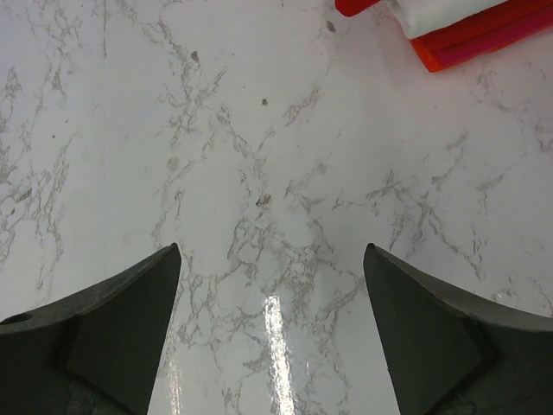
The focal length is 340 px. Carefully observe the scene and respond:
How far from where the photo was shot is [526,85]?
21.1 cm

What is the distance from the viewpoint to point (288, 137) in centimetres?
26.3

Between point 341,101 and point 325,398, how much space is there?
206mm

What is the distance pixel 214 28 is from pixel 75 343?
1.031 ft

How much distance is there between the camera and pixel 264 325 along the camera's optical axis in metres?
0.239

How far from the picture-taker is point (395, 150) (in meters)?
0.232

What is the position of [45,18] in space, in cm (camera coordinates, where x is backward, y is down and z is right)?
(-42.0, -23.9, -28.9)

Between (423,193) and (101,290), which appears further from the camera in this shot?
(423,193)

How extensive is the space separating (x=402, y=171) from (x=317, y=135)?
2.66 inches

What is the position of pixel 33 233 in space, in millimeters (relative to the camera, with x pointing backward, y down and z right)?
(-344, 25, -249)

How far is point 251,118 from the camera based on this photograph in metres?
0.279

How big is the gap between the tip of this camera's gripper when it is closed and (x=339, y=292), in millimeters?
95

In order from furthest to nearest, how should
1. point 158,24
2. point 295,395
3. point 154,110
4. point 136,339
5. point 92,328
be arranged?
point 158,24 > point 154,110 > point 295,395 > point 136,339 > point 92,328

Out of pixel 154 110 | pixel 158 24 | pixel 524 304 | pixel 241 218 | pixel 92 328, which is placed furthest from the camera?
pixel 158 24

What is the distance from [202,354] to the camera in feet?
0.822

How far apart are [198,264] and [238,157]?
0.299ft

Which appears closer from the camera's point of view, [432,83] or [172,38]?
[432,83]

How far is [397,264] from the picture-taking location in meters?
0.118

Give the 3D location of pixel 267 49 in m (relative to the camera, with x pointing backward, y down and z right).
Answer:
(-0.289, -0.136, -0.007)

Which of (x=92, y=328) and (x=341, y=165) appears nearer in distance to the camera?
(x=92, y=328)

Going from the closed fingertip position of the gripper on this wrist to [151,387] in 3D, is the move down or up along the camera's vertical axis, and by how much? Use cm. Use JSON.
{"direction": "down", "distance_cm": 4.2}

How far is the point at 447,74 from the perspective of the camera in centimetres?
23.0

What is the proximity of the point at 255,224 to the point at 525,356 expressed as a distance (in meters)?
0.211

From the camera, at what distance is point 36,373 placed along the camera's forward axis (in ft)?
0.202

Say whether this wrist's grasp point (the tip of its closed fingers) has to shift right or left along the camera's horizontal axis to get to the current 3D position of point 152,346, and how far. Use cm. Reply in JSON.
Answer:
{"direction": "left", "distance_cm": 4.1}

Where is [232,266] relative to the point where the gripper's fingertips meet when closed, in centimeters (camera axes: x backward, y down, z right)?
(-10.8, 2.3, -3.0)

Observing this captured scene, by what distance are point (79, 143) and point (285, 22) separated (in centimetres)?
23.8
